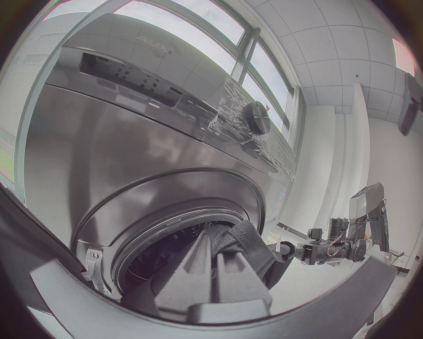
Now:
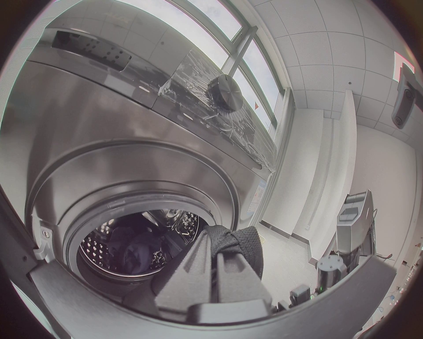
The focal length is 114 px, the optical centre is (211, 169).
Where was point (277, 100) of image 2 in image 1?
[288, 100]
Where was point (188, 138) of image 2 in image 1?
[229, 162]
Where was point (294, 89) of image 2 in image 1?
[303, 87]
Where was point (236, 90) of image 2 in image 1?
[265, 115]
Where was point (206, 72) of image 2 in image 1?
[240, 100]
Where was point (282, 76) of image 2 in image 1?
[290, 75]
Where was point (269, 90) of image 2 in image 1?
[278, 90]
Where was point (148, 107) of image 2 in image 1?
[200, 140]
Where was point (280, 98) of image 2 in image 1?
[290, 98]
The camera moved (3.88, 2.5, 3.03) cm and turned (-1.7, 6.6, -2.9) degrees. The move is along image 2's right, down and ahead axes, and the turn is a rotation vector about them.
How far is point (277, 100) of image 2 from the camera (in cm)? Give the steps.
Same point in image 1: (288, 100)
Lens distortion: too large to triangulate
Depth by eye ≈ 186.6 cm
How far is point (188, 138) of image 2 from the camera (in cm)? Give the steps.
Same point in image 1: (229, 162)
Lens distortion: small
With the camera's turn undone = (229, 162) rotated by (1.7, -6.6, 2.9) degrees = (216, 159)
Disparity in x = 216 - 188 = 28 px
Pixels from centre = 216 - 211 = 5 px
Depth = (focal length × move right - pixels from centre × move ahead) / disparity = (114 × 3.88 - 5 × 3.03) / 28 = (442.32 - 15.15) / 28 = 427.17 / 28 = 15.3 cm
